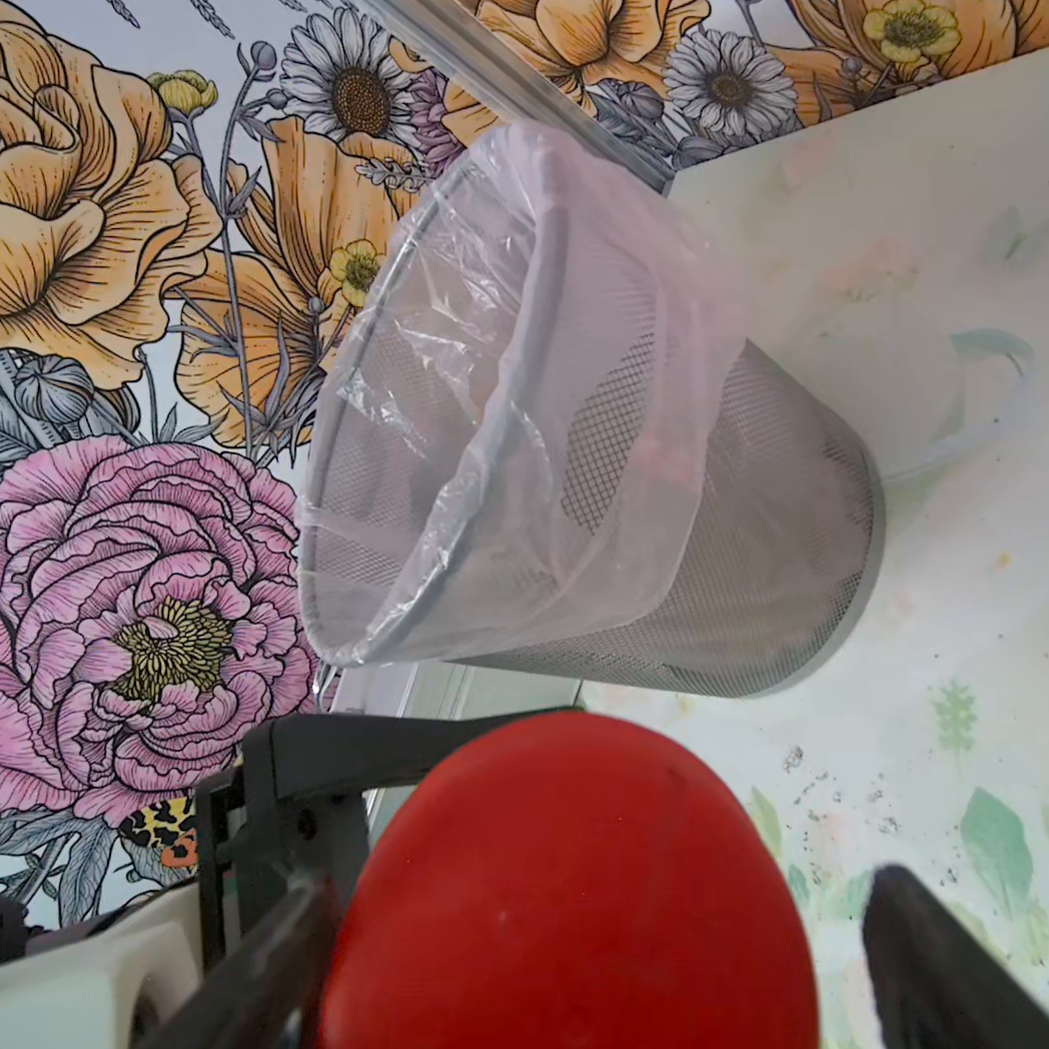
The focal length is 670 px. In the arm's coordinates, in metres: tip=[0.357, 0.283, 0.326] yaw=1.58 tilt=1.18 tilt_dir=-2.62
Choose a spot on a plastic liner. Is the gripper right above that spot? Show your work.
Plastic liner: pixel (595, 467)
Going straight down, the gripper lands at: (606, 896)
Error right in the image ≈ -0.094 m
Error up in the image ≈ 0.135 m
Image right, in the arm's axes = (cos(yaw), sin(yaw)) = (cos(1.58), sin(1.58)) = (-0.009, 1.000)
Image up, in the arm's axes = (-sin(yaw), cos(yaw)) = (-1.000, -0.009)
Move = error right * image right + error up * image up = -0.094 * (-0.009, 1.000) + 0.135 * (-1.000, -0.009) = (-0.134, -0.095) m
Goal = tip + move = (0.357, 0.283) + (-0.134, -0.095) = (0.223, 0.188) m
Length of the move = sqrt((-0.134)^2 + (-0.095)^2) = 0.164 m
Lined up (within 0.02 m)? 0.164 >= 0.02, so no
